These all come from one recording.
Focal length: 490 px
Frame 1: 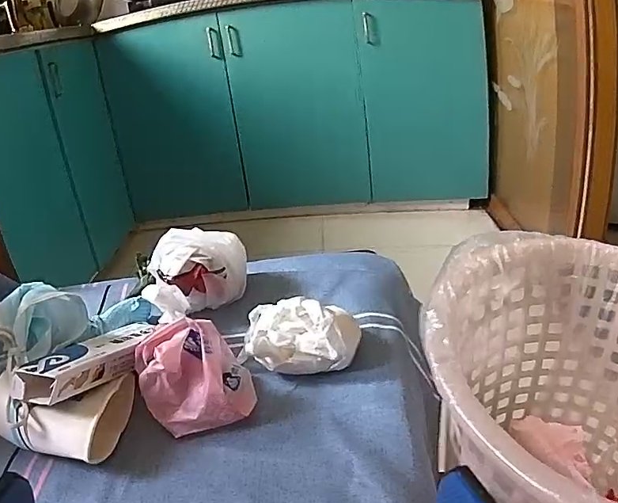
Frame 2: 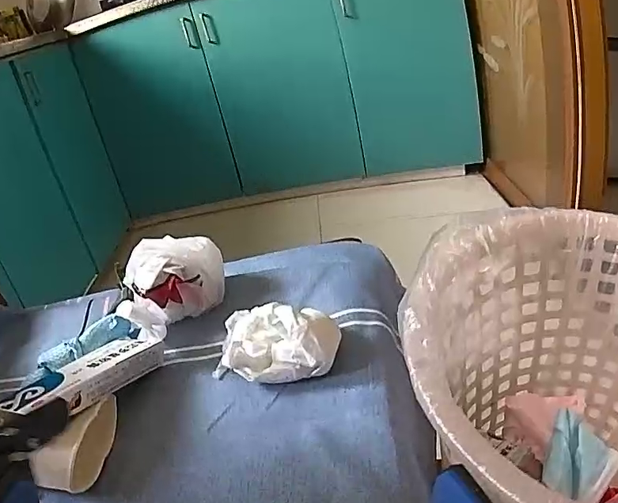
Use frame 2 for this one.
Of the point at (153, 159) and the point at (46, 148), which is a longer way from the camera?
point at (153, 159)
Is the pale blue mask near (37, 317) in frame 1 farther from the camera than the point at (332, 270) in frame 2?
No.
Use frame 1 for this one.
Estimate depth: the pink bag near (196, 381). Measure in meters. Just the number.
0.27
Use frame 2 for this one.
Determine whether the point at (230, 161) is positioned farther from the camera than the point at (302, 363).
Yes.
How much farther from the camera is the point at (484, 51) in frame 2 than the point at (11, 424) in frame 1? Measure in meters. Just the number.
1.15
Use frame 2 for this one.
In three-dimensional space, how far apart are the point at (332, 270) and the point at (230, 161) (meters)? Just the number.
1.28
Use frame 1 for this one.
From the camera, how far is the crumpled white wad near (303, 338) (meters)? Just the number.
0.31
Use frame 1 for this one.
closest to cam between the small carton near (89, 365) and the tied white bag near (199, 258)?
small carton
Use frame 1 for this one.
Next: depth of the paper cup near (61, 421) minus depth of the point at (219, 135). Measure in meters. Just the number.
-1.33
